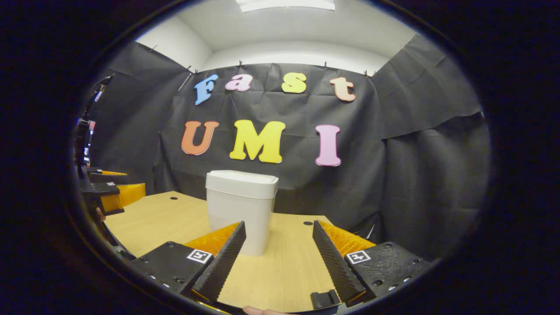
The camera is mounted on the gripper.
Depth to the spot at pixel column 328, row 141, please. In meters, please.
0.828 m.
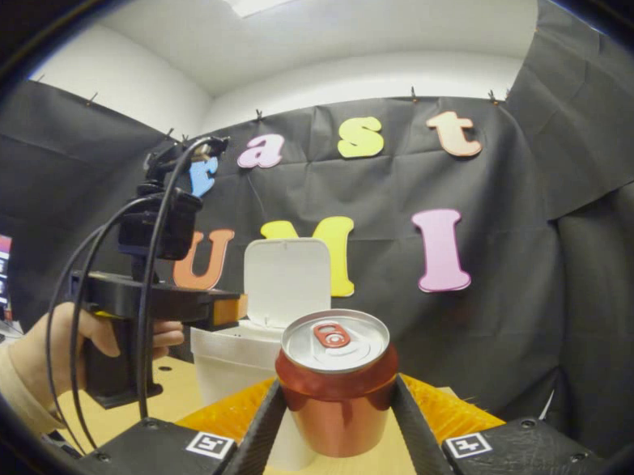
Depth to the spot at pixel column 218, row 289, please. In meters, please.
0.929 m.
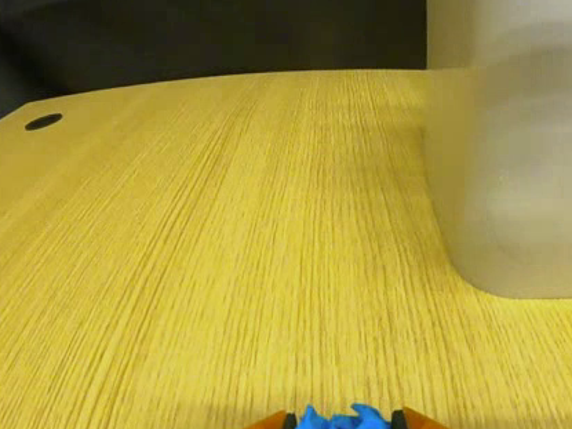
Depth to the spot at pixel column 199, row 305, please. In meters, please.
0.196 m.
